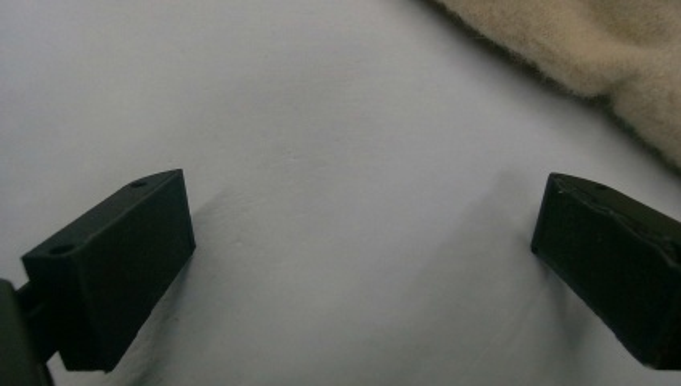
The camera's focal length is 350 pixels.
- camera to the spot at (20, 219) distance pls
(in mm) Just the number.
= 100
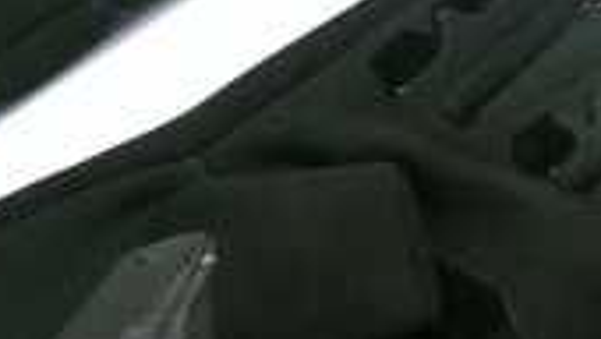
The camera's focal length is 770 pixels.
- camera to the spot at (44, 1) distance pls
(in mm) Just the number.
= 169
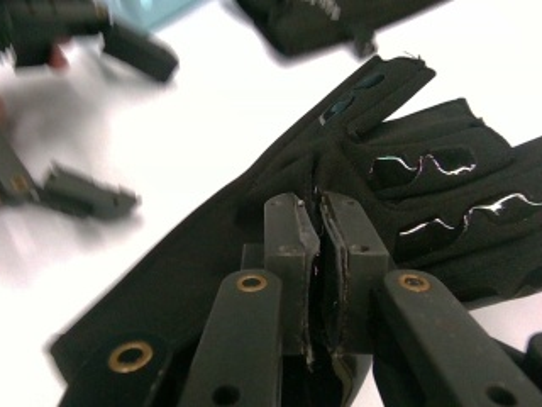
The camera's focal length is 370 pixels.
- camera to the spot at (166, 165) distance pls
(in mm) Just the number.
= 215
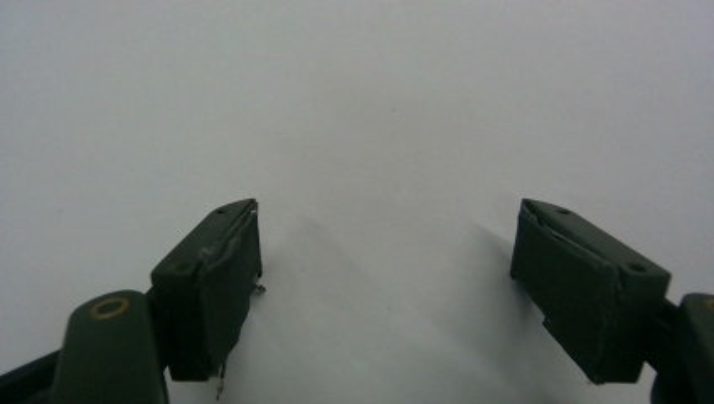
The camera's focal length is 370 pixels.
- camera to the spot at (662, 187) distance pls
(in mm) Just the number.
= 129
